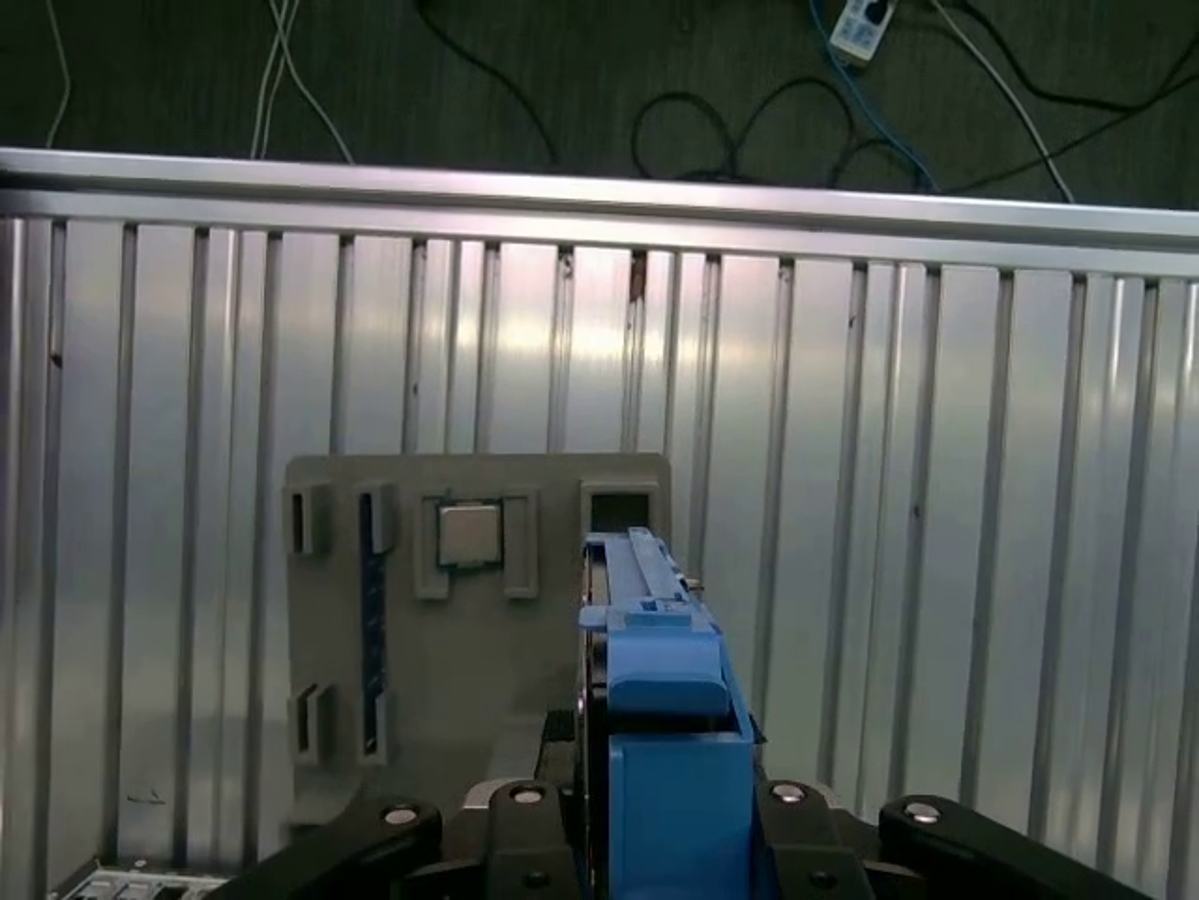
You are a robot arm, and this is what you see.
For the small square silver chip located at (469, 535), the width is 32 mm.
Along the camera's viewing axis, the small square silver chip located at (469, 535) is 391 mm out.
